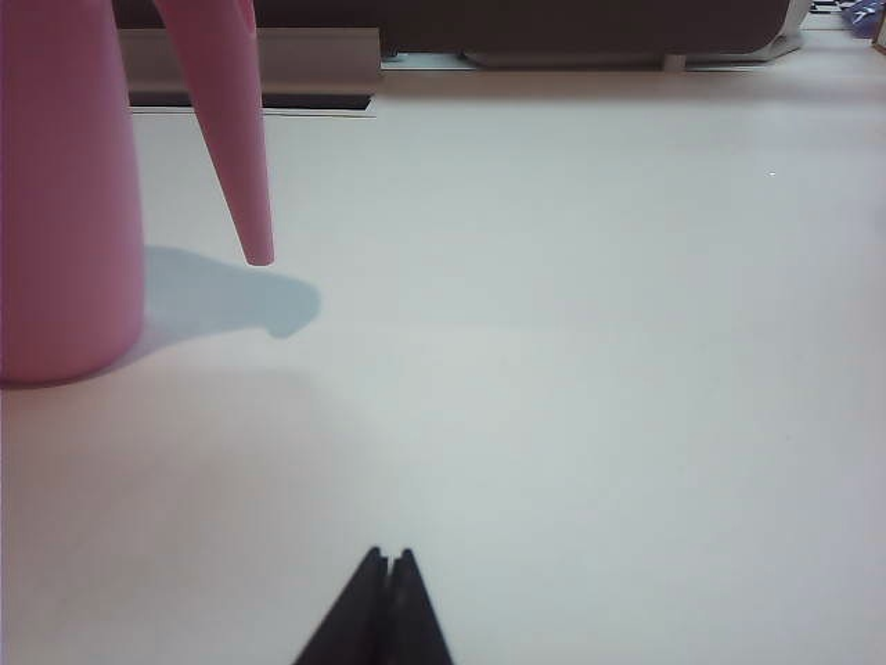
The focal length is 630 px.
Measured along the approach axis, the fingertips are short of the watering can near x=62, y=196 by 181 millimetres.
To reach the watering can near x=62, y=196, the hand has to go left.
